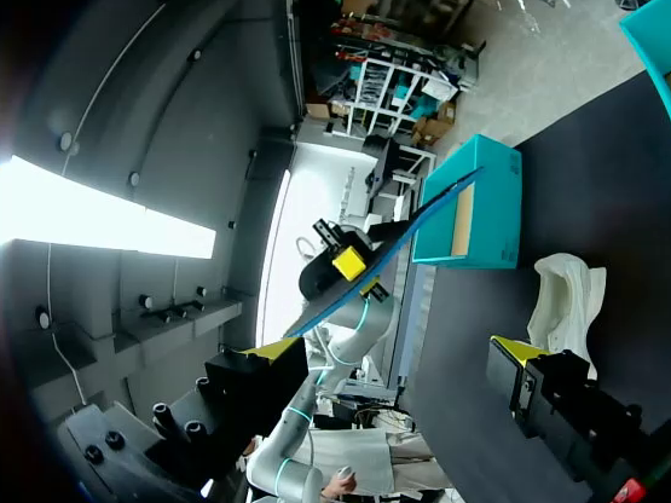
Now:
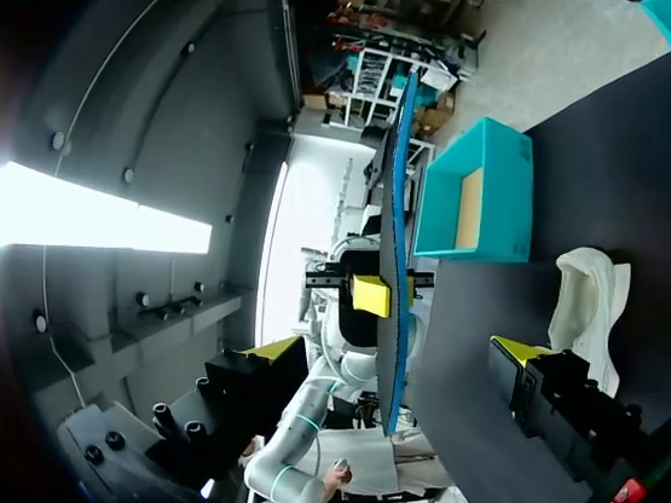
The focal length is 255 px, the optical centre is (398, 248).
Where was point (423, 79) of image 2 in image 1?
[424, 89]
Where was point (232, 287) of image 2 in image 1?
[234, 292]
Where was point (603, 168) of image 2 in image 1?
[584, 180]
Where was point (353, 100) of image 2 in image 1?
[355, 110]
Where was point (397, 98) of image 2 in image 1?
[398, 108]
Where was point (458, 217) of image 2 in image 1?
[454, 226]
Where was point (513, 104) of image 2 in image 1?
[511, 114]
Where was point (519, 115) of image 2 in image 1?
[517, 125]
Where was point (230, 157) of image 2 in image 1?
[233, 164]
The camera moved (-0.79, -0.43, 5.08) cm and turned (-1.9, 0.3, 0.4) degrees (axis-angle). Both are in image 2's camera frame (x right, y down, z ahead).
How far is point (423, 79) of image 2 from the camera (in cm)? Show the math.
In image 1: (424, 89)
Lens distortion: too large to triangulate
Depth ~ 292.0 cm
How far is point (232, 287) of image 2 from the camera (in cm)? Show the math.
In image 1: (234, 292)
Lens distortion: too large to triangulate
Depth ~ 422.8 cm
